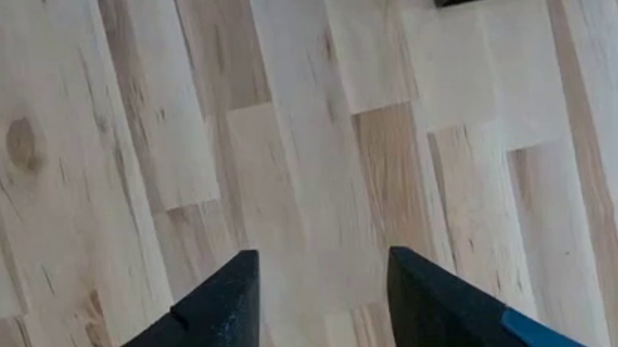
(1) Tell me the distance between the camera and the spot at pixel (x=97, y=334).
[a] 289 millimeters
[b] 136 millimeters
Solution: a
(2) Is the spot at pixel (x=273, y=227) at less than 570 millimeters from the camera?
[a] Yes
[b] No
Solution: a
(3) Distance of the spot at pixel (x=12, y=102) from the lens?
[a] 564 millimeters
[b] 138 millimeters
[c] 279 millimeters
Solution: c
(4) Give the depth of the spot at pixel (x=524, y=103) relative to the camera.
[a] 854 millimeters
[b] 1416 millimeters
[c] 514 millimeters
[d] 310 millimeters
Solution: d
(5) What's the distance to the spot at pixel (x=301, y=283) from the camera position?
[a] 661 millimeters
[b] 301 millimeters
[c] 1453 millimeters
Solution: b
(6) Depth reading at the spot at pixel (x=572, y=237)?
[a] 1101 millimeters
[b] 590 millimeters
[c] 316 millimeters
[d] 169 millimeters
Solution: c
